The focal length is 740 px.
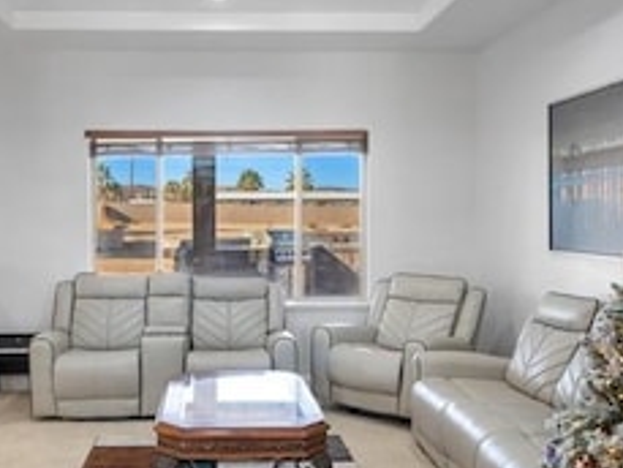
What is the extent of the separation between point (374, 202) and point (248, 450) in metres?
3.38

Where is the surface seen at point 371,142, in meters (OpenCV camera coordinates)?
(0.45, -0.73, 6.04)

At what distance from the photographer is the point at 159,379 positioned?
4.84m

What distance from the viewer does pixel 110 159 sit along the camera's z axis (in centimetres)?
583

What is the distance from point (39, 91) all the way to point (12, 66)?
281 mm

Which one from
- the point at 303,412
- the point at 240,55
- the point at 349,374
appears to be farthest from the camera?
the point at 240,55

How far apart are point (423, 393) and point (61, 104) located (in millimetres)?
3584

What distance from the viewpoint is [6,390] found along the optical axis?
17.6ft

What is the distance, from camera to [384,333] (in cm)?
531

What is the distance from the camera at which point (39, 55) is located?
566cm

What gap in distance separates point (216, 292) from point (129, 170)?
1267 mm

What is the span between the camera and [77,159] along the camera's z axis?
18.8 feet

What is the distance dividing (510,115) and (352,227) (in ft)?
4.86

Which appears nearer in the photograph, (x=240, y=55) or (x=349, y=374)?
(x=349, y=374)

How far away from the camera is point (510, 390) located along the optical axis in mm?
3998

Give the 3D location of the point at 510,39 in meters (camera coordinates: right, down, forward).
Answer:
(1.38, -1.39, 5.49)

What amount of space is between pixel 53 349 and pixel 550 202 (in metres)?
3.38

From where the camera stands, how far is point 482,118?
6.06 m

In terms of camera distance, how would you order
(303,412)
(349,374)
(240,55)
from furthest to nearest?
(240,55) > (349,374) > (303,412)

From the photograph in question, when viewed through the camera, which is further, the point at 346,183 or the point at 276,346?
the point at 346,183

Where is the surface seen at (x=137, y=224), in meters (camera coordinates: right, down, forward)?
(-1.44, -0.08, 5.92)

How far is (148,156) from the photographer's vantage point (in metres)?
5.87
